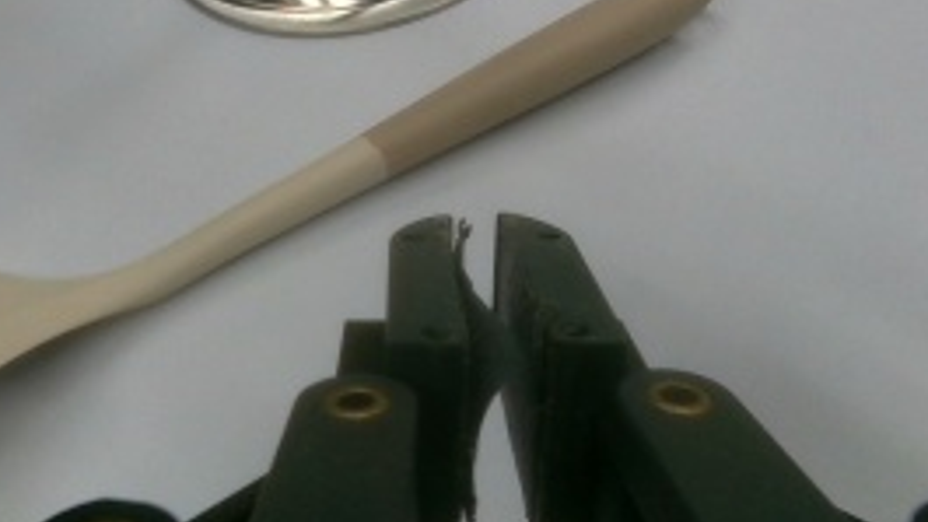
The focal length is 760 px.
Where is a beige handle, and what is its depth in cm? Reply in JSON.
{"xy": [625, 22], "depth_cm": 21.1}
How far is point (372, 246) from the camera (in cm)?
20.3
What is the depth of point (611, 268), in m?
0.189
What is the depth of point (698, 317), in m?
0.178
